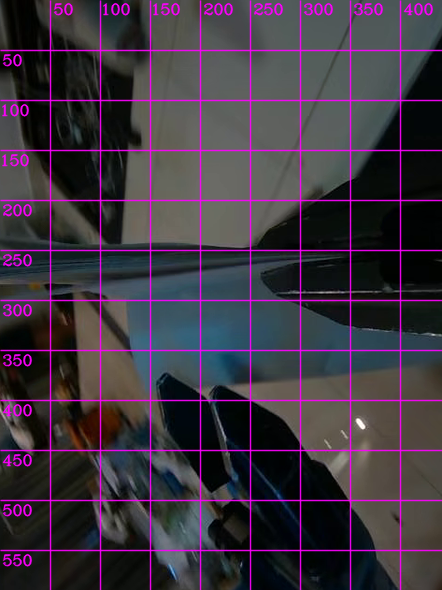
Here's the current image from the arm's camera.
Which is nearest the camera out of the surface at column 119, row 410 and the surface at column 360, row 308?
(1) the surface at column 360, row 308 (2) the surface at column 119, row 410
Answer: (1)
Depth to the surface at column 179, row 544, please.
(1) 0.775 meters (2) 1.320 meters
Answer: (1)
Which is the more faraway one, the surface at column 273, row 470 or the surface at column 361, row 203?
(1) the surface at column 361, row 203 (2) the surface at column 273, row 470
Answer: (2)
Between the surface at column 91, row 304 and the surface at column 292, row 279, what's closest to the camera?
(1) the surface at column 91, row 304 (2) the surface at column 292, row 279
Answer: (2)
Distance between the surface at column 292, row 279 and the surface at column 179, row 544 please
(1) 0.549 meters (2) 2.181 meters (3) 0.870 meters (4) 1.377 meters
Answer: (3)
